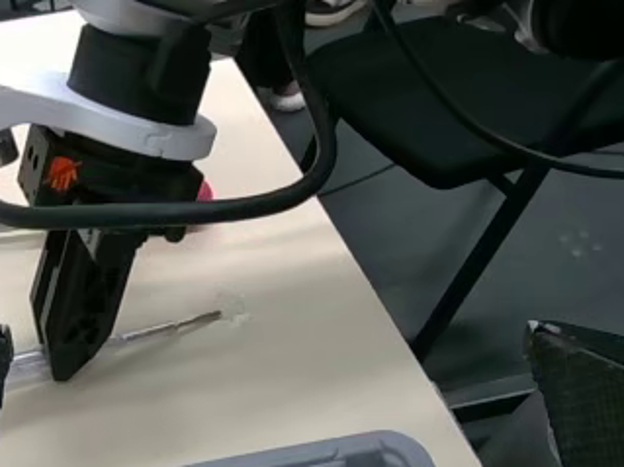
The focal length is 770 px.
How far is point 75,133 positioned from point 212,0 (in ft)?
0.201

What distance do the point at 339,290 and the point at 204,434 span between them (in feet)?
0.329

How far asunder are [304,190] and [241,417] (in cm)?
9.4

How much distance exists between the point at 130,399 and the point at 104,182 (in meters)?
0.092

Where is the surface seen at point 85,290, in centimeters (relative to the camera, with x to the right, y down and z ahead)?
(-8.5, 2.1, 28.1)

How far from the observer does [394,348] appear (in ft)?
1.063

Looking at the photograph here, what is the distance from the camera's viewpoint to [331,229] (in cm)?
38.9

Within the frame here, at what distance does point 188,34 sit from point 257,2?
2.5cm

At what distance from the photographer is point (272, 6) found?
0.804ft

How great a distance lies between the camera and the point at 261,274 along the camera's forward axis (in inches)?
14.25

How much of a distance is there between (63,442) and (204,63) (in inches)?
5.89

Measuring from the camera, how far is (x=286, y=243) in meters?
0.380

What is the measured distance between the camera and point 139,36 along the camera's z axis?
245 mm

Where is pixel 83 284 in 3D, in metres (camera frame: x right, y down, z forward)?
(-0.086, 0.019, 0.279)

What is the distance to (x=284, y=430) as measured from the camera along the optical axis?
0.940 feet

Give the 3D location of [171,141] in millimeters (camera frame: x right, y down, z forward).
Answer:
(-48, -31, 258)

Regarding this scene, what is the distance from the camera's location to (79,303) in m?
0.284

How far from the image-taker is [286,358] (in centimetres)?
31.8
